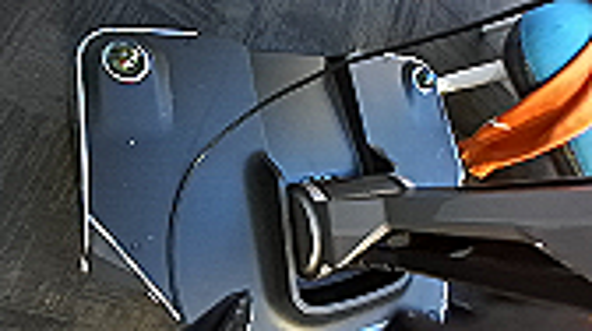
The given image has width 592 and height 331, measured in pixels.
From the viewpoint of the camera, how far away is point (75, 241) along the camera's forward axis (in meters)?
0.601

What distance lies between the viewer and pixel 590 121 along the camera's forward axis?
765mm

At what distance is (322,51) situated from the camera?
90.5 centimetres

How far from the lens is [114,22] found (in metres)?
0.676

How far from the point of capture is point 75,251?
0.598m

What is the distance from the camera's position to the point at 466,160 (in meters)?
0.971

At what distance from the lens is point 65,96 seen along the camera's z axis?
630 mm
